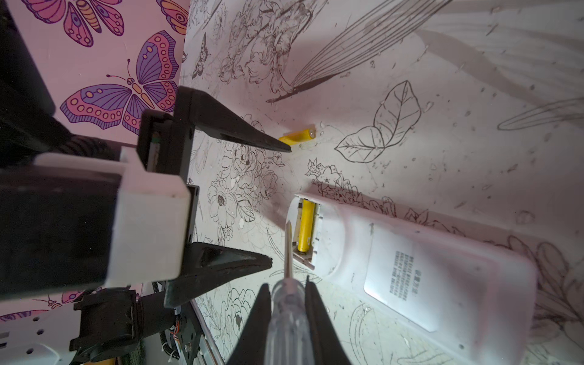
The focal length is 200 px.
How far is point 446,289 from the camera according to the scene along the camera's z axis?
0.102 metres

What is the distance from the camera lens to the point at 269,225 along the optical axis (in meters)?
0.231

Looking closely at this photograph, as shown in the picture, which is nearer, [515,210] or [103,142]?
[515,210]

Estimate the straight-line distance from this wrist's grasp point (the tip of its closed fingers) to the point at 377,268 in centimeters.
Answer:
6.7

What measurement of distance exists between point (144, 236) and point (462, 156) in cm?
15.4

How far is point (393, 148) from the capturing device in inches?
5.54

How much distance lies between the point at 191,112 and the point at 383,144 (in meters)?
0.133

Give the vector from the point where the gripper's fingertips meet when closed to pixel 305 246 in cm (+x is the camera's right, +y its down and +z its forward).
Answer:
(1.6, 0.3, 7.5)

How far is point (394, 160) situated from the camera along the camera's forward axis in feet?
0.459

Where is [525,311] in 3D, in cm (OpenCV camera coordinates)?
(10.3, 5.4, 8.9)

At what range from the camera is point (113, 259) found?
0.060 meters

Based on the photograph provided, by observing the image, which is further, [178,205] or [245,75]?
[245,75]

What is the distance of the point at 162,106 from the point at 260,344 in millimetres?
650

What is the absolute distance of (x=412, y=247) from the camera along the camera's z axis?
0.374 ft

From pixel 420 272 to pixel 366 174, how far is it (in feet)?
0.222

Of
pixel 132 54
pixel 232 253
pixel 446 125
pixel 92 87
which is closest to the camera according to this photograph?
pixel 446 125

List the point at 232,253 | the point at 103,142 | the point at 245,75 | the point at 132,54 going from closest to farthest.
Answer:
the point at 103,142, the point at 232,253, the point at 245,75, the point at 132,54

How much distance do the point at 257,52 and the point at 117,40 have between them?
43.6 centimetres

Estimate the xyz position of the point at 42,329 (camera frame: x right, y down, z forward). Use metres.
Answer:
(-0.315, 0.184, 0.264)

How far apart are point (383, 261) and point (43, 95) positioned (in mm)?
219

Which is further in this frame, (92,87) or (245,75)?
(92,87)

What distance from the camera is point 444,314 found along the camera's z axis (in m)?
0.103

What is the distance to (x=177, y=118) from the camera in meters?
0.132

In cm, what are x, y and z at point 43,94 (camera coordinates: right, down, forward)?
(-14.0, -4.5, 11.8)

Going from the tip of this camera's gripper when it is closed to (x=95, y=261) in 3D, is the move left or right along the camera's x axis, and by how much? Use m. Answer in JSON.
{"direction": "left", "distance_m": 0.053}

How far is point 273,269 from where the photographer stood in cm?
22.0

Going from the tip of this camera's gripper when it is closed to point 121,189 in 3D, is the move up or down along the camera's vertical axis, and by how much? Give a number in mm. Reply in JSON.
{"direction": "up", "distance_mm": 47}
